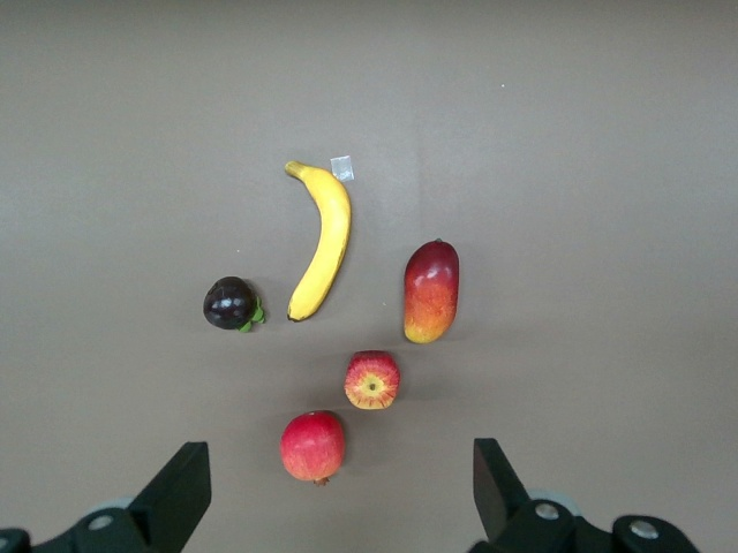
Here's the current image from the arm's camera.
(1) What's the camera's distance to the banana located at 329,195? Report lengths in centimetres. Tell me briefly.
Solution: The banana located at 329,195 lies at roughly 51.4 centimetres from the camera.
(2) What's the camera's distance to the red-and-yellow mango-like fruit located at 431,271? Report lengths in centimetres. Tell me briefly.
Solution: The red-and-yellow mango-like fruit located at 431,271 lies at roughly 49.5 centimetres from the camera.
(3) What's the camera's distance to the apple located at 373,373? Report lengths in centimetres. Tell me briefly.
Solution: The apple located at 373,373 lies at roughly 50.3 centimetres from the camera.
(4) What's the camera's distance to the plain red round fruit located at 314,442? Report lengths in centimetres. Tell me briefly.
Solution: The plain red round fruit located at 314,442 lies at roughly 51.3 centimetres from the camera.
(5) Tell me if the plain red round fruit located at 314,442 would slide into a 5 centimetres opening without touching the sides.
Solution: No
